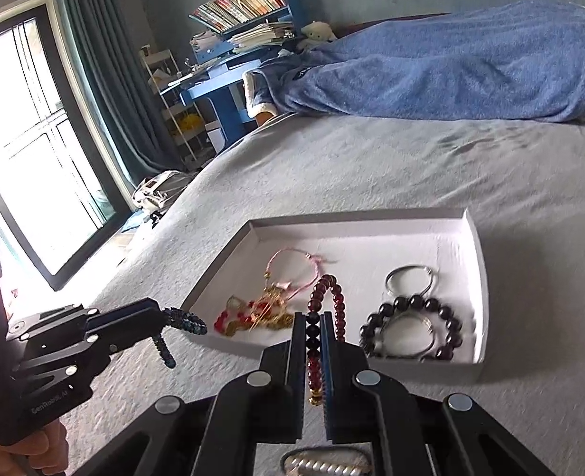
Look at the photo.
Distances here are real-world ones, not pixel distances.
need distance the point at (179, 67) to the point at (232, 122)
around 692 mm
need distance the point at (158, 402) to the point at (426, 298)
around 246 mm
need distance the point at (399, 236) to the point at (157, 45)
around 2464 mm
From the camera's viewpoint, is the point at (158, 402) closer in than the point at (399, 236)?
yes
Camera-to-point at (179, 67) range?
around 1861 mm
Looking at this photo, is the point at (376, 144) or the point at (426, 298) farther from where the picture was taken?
the point at (376, 144)
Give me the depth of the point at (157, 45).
around 1795 mm
